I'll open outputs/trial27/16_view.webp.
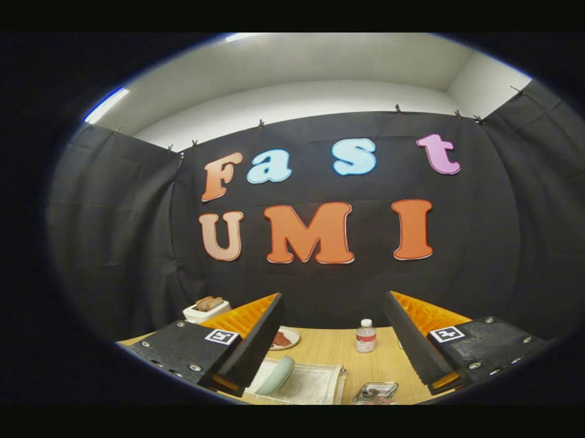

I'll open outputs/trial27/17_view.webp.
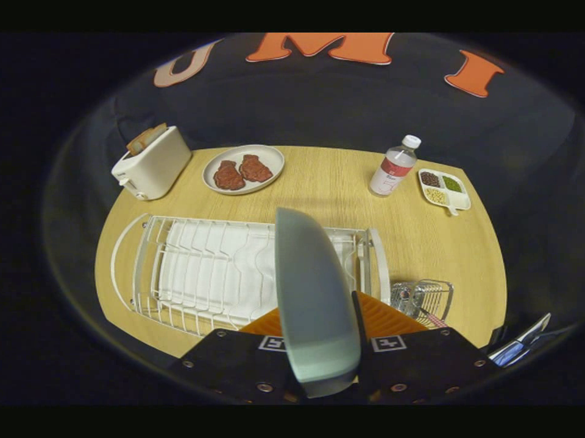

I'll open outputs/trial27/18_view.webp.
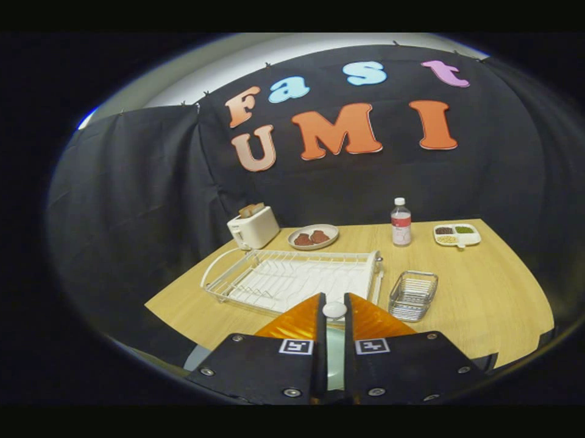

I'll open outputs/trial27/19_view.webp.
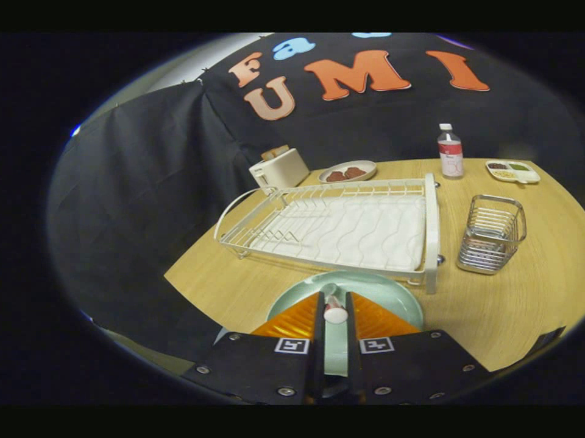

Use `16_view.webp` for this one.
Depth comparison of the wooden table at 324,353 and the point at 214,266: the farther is the point at 214,266.
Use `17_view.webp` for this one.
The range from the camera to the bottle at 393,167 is 32 centimetres.
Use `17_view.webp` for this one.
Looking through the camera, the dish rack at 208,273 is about 33 centimetres away.
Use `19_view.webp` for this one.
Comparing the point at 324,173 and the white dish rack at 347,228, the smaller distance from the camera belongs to the white dish rack at 347,228.
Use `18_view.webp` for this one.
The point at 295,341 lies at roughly 7 centimetres from the camera.
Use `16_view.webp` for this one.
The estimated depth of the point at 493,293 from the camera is 48 centimetres.
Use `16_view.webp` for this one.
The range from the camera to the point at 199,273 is 97 centimetres.
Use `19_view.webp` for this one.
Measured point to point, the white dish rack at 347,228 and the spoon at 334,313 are 31 centimetres apart.
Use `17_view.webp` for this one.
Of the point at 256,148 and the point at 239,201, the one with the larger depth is the point at 256,148.
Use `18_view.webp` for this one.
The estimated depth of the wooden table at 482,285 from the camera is 27 centimetres.
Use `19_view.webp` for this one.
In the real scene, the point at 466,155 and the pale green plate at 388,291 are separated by 64 centimetres, point to point.
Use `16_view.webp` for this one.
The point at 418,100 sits 111 centimetres from the camera.
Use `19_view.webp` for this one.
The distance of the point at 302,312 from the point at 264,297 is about 26 centimetres.
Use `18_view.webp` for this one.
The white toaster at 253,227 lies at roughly 75 centimetres from the camera.
